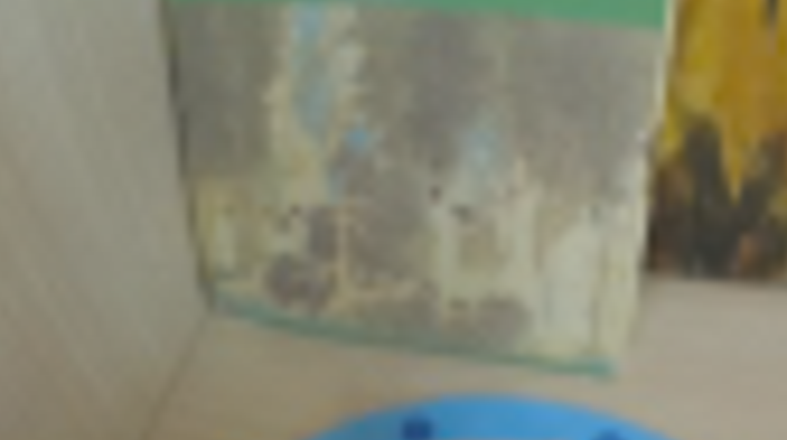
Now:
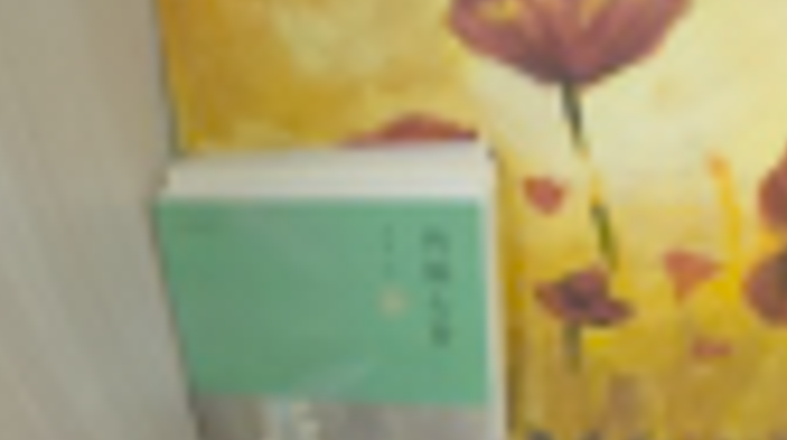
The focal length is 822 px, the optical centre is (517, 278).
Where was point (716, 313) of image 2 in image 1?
out of view
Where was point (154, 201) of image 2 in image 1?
out of view
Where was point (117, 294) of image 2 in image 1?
out of view
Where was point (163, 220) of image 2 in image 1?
out of view
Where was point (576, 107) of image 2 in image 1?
out of view
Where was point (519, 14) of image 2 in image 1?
out of view
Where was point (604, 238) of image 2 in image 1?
out of view
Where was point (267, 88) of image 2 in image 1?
out of view
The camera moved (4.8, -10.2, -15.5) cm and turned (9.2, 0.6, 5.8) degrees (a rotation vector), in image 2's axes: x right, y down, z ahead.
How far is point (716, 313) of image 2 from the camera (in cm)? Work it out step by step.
Same point in image 1: out of view, so can't triangulate
Depth ≈ 40.9 cm
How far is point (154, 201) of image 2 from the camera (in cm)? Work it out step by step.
Same point in image 1: out of view, so can't triangulate
Depth ≈ 37.9 cm
